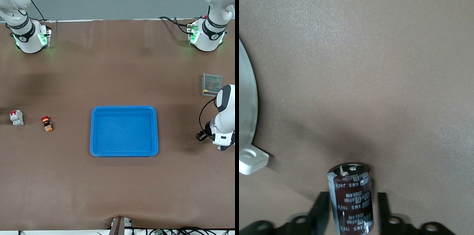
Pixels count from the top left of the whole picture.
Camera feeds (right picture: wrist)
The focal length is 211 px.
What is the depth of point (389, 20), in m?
0.136
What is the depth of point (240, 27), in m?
0.136
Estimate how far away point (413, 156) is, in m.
0.158
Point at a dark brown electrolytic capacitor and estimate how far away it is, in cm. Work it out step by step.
Position in the image: (351, 201)
Edge pixels: (331, 203), (372, 198)
Span in the image = √((372 − 331)² + (203 − 198)²) = 41 px
Actual span ≈ 2.8 cm
Distance = focal length × actual span ÷ span in the image = 211 × 2.8 ÷ 41 = 14.4 cm
